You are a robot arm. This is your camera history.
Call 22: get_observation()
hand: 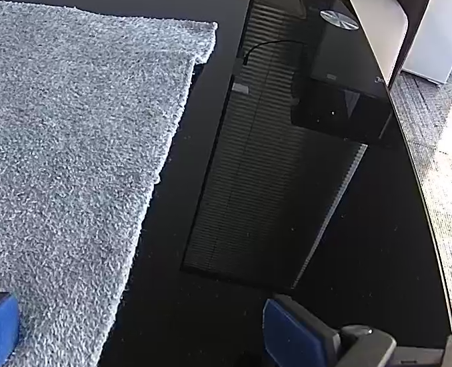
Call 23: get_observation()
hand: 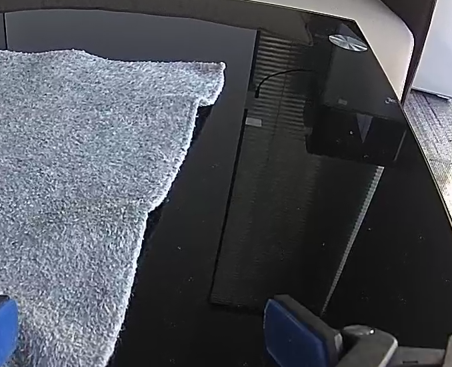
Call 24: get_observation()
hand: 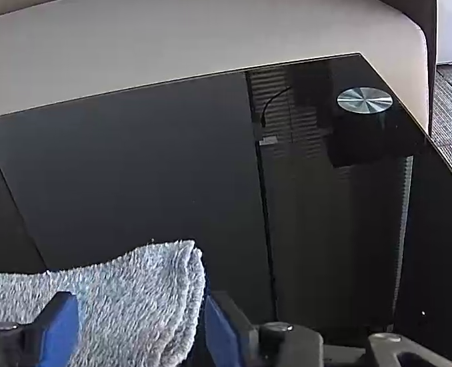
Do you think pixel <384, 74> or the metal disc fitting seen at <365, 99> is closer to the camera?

The metal disc fitting seen at <365, 99>.

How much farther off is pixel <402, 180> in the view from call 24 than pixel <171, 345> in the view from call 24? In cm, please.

~7.2 cm.

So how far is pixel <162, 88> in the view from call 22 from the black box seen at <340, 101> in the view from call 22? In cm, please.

~12.1 cm.

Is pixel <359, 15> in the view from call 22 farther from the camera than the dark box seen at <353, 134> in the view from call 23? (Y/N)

Y.

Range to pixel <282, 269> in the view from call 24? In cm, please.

~20.9 cm.

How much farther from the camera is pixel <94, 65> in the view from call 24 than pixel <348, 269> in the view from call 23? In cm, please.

35.1 cm.

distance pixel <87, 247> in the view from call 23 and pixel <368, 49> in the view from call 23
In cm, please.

~35.8 cm.

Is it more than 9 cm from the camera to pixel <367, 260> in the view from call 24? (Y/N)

Y.

